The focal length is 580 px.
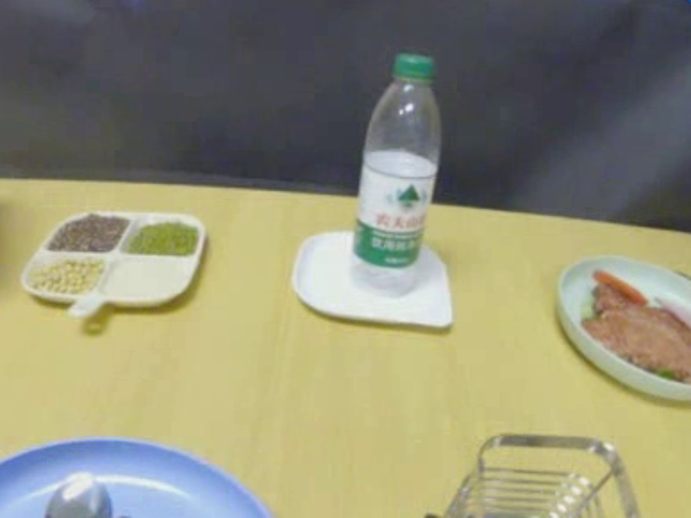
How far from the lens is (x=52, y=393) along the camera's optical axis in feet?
1.206

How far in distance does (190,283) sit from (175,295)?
22 mm

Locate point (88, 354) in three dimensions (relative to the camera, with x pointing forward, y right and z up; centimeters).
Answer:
(40.7, -19.4, -8.1)

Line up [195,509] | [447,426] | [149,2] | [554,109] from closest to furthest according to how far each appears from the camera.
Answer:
[195,509] → [447,426] → [149,2] → [554,109]

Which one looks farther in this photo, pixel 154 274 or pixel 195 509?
pixel 154 274

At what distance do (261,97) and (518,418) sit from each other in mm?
497

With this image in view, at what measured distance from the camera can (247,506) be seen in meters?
0.282

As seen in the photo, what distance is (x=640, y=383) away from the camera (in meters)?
0.412

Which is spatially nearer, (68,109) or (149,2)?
(149,2)

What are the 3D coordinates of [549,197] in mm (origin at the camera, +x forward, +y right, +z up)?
(728, 265, 95)

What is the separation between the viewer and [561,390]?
0.425 meters

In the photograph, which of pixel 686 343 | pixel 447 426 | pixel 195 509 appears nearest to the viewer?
pixel 195 509

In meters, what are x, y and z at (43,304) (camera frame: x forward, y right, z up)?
(0.451, -0.256, -0.041)

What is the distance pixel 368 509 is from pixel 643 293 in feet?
1.274

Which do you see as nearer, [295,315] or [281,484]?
[281,484]

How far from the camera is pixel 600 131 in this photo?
0.674 meters

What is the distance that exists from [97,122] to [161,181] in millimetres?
123

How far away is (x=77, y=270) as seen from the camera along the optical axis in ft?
1.555

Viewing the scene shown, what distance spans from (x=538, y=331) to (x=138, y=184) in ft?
1.611

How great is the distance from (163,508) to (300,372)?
16.1 centimetres

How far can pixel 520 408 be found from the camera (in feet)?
1.329

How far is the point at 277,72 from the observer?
0.650 meters

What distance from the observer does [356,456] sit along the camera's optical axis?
0.355m
